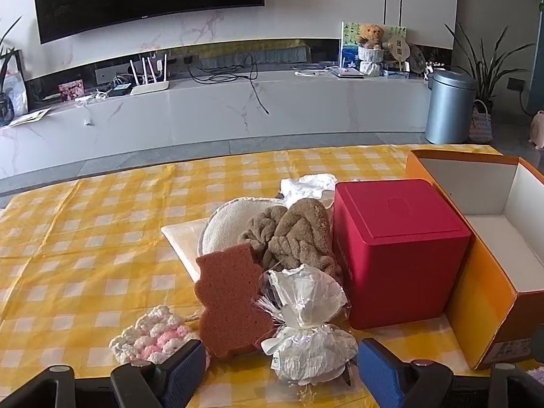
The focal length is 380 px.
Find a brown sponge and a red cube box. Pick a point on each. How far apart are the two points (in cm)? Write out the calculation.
Brown sponge: pixel (233, 329), depth ≈ 35.8 cm
Red cube box: pixel (399, 242), depth ≈ 33.3 cm
Difference across the image ≈ 17.6 cm
Depth difference = 35.8 - 33.3 = 2.5 cm
Straight-line distance = sqrt(difference across the image^2 + depth difference^2) = sqrt(17.6^2 + 2.5^2) = 17.8 cm
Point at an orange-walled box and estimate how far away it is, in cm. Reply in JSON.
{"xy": [536, 263], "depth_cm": 47.9}
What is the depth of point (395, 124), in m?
1.938
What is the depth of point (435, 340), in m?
0.385
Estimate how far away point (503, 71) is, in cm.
183.9
